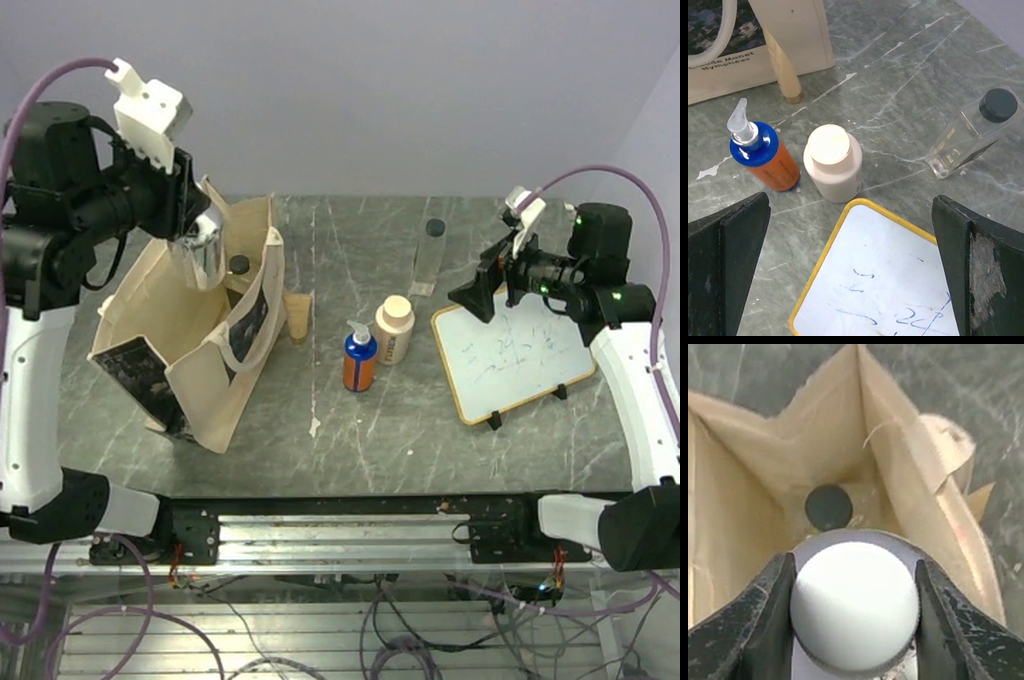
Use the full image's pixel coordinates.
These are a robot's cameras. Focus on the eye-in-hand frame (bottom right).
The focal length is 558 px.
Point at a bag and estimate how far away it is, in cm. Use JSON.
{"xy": [697, 521], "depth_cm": 33.1}
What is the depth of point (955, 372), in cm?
64.4
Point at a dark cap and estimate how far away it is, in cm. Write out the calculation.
Position in the image: (830, 506)
Edge pixels: (806, 512), (852, 502)
Size in the image = √((852 − 806)² + (512 − 502)²) = 47 px
Real size ≈ 3.5 cm
Depth = focal length × real size / size in the image = 558 × 3.5 / 47 = 41.6 cm
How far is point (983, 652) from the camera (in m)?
0.084
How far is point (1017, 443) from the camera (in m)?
0.610
